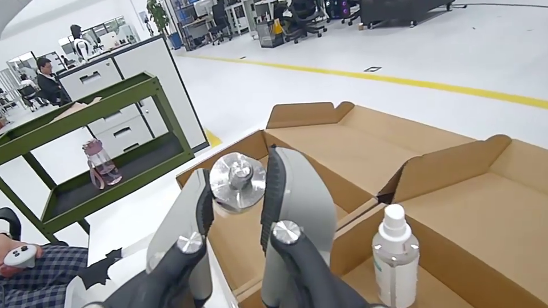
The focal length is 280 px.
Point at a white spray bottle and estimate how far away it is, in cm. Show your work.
Position in the image: (395, 263)
Edge pixels: (373, 256), (419, 256)
Size in pixels = 419 - 373 = 46 px
Real size ≈ 4.0 cm
Depth = focal length · real size / size in pixels = 280 · 4.0 / 46 = 24.3 cm
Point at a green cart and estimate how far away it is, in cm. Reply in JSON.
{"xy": [75, 121], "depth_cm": 92.8}
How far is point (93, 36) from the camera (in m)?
5.849
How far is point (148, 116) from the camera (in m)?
2.158
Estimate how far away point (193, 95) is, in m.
3.585
